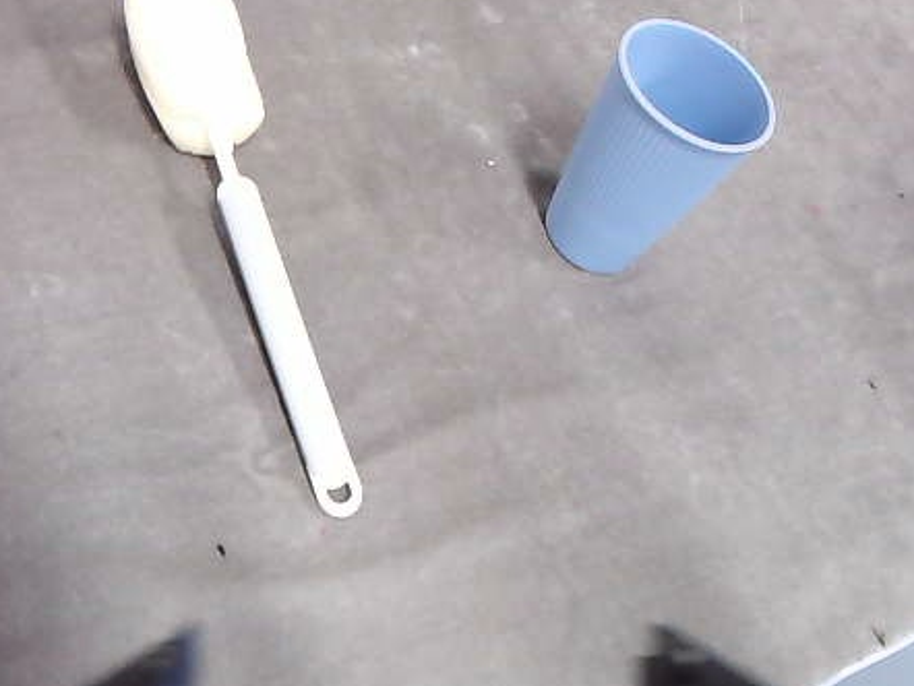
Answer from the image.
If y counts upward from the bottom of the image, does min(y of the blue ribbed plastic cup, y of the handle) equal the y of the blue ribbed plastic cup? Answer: No
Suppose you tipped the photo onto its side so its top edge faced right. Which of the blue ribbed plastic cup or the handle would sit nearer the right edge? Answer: The blue ribbed plastic cup
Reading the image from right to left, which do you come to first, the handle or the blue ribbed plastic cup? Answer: The blue ribbed plastic cup
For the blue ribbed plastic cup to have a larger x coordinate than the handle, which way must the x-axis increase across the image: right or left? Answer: Right
